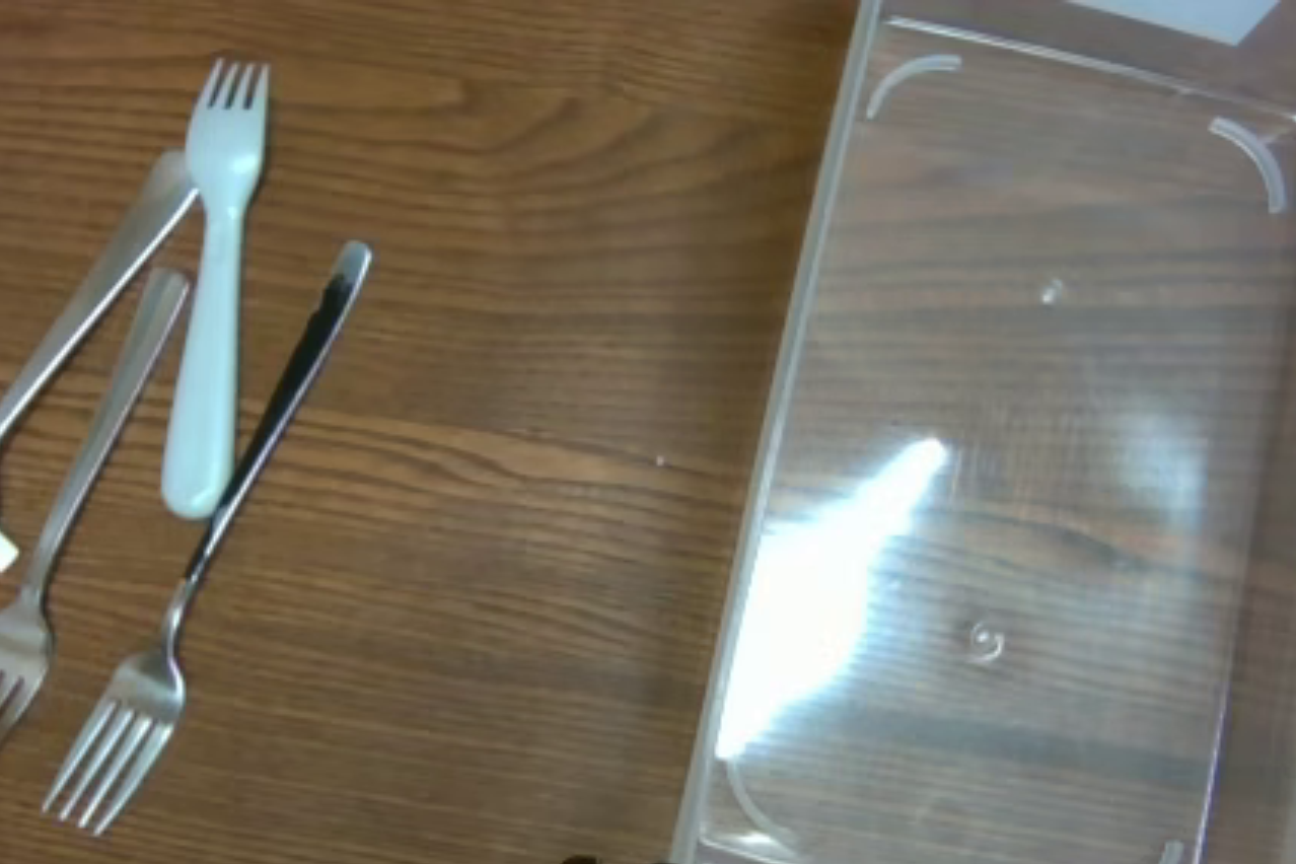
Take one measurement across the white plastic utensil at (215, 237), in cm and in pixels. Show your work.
True size ≈ 15.8 cm
Endpoints: (188, 515), (233, 61)
Size in pixels = √((233 − 188)² + (515 − 61)²) = 456 px
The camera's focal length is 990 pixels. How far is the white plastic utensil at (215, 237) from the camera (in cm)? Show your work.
Depth = focal length × true size ÷ size in pixels = 990 × 15.8 ÷ 456 = 34.3 cm
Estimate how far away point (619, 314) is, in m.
0.328
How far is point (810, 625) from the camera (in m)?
0.315
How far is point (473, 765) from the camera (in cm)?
30.8
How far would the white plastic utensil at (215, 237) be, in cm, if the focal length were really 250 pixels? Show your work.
Depth = focal length × true size ÷ size in pixels = 250 × 15.8 ÷ 456 = 8.7 cm
